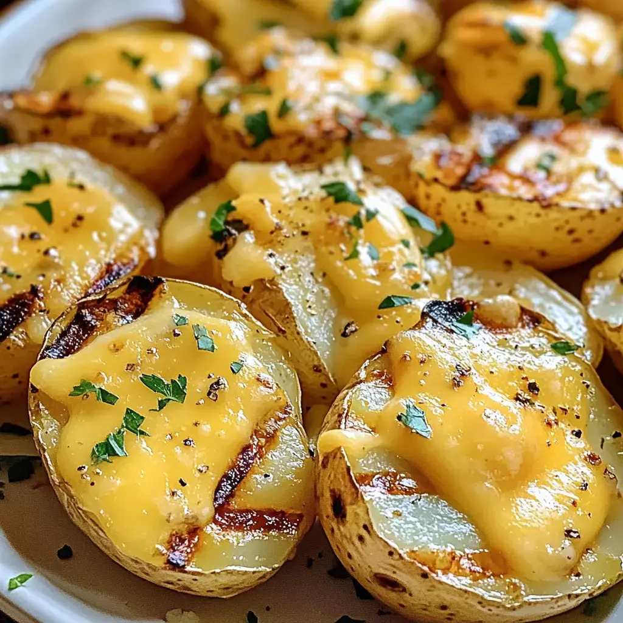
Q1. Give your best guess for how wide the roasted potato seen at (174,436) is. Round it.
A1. 4 cm

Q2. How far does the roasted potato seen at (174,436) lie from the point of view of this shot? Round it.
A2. 20 cm

